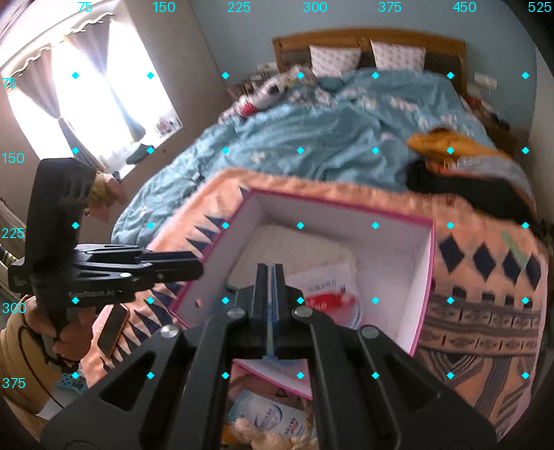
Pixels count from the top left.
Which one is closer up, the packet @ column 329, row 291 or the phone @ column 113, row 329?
The packet, I think.
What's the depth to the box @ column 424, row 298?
16.9 centimetres from the camera.
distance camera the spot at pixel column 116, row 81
It's 148.7 centimetres away.
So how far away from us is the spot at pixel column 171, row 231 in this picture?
I'd say 53.2 centimetres.
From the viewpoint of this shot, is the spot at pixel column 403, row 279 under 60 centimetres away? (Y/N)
Y.
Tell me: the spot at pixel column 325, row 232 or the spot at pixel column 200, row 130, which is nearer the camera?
The spot at pixel column 325, row 232, it seems.
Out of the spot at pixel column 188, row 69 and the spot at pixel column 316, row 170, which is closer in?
The spot at pixel column 316, row 170 sits closer.
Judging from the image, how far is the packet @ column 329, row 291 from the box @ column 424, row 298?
14.3 centimetres
